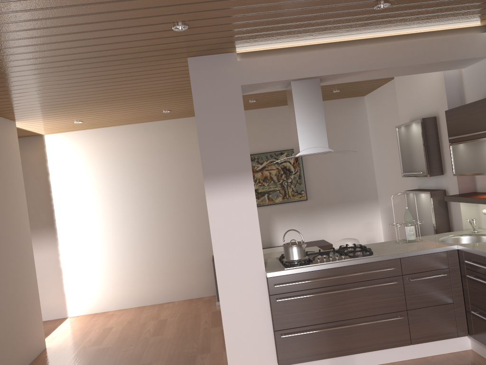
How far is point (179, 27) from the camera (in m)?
2.70
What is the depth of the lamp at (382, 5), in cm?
281.1
